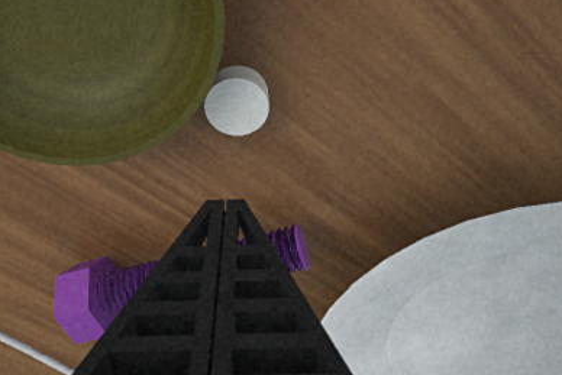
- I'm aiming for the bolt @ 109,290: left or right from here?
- left
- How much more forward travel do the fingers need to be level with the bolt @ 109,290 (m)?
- 0.055m
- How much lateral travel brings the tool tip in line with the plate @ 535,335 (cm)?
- right 15.3cm
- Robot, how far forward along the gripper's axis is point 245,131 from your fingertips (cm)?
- 6.1cm
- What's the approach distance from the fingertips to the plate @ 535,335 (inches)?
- 2.7in
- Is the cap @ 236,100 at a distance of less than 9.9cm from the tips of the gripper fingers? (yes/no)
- yes
